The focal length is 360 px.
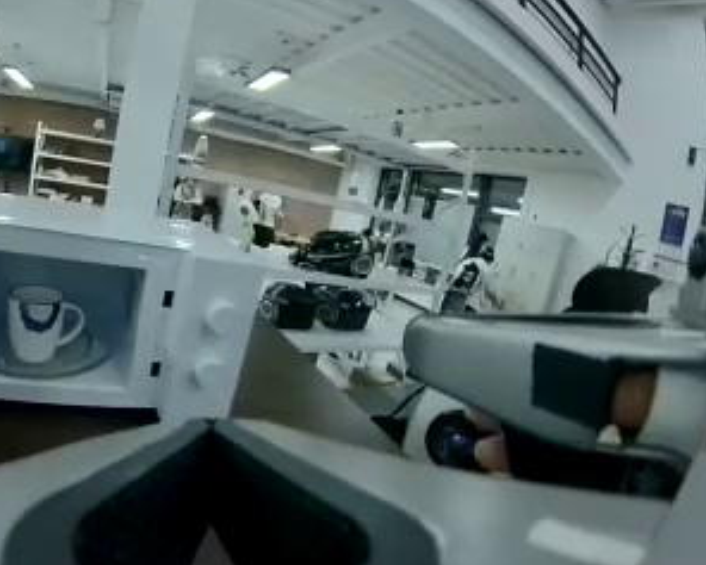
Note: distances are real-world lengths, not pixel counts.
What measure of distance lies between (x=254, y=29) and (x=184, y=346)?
323.2 centimetres

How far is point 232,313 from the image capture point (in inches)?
15.91

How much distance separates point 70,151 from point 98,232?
17.696 ft

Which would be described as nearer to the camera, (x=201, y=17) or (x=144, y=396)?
(x=144, y=396)

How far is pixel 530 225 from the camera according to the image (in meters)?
4.89

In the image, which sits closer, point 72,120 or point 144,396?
point 144,396

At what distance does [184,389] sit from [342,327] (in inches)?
78.64

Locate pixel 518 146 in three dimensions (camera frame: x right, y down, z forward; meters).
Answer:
(2.432, -1.835, 5.131)

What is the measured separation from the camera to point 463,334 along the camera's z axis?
0.425 feet

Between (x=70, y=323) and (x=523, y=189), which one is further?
(x=523, y=189)

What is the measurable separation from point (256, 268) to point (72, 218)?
0.862 feet

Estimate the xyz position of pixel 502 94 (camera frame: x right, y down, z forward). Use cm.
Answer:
(154.2, -174.8, 339.7)

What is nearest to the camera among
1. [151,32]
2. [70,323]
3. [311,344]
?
[70,323]

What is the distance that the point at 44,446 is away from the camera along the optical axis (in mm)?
283

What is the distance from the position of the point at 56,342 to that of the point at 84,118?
5470 mm

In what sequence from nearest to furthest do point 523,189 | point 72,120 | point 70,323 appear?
1. point 70,323
2. point 72,120
3. point 523,189

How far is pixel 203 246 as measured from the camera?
0.43 m

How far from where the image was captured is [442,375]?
0.435 ft

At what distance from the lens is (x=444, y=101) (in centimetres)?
391.3

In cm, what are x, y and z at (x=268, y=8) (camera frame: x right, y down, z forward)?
(-48.5, -207.8, 227.1)

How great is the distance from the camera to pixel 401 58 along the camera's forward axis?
117.56 inches

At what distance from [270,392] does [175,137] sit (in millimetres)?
1175

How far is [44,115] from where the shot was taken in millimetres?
3489
